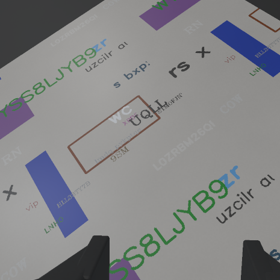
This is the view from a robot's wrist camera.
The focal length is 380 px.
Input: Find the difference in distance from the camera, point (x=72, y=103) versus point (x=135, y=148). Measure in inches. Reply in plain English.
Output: 1.1in.
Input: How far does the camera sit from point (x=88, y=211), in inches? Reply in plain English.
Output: Around 6.3in.
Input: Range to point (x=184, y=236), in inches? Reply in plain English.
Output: About 5.5in from the camera.
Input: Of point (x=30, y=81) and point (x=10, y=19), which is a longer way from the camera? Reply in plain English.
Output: Point (x=10, y=19) is further.
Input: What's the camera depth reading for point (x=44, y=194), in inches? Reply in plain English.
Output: Looks like 6.8in.
